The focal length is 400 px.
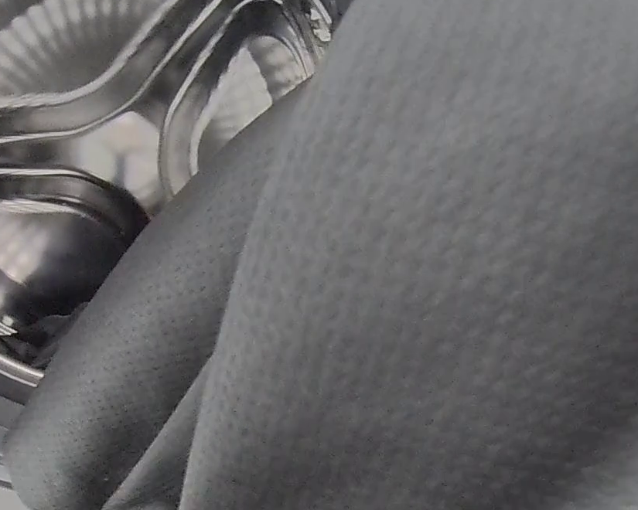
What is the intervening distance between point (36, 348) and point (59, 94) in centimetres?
24.2

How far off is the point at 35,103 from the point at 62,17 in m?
0.09

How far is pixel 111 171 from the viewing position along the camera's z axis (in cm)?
40.0

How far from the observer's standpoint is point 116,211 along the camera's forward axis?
415 mm

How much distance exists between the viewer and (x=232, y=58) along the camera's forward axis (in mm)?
443

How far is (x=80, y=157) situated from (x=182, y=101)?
0.12 m

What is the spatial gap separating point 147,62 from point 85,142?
101 mm

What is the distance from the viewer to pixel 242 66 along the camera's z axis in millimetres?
455

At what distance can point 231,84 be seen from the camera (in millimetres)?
449

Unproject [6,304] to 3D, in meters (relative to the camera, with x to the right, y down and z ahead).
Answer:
(-0.344, 0.040, 0.384)

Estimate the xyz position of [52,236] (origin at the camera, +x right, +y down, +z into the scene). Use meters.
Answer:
(-0.282, -0.028, 0.394)

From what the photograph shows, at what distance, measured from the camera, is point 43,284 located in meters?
0.40

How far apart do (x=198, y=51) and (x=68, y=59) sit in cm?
13.3

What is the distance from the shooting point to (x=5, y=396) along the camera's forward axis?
7.43 inches

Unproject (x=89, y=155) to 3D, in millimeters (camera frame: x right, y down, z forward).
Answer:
(-232, -106, 385)

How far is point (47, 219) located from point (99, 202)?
0.190 ft

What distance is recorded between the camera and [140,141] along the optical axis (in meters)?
0.41

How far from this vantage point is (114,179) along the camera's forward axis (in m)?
0.40
